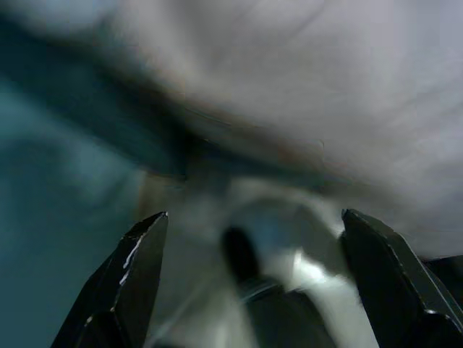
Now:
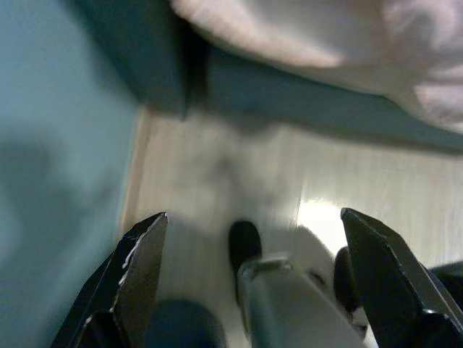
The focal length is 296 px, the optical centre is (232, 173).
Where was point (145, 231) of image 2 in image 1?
on the gripper
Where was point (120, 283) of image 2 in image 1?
on the gripper
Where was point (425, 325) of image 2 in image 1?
on the gripper
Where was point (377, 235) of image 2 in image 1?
on the gripper
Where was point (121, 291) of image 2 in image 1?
on the gripper
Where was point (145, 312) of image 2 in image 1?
on the gripper
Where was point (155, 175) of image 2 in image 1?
hidden
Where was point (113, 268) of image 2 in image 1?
on the gripper
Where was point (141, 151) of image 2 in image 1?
hidden
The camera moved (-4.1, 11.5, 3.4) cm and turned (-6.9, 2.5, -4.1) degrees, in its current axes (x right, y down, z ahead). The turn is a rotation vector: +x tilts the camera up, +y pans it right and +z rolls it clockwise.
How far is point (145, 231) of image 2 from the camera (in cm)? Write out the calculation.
In image 1: it moves with the camera, so can't triangulate
Depth ≈ 9.2 cm
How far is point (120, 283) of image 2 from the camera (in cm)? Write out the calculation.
In image 1: it moves with the camera, so can't triangulate
Depth ≈ 7.3 cm
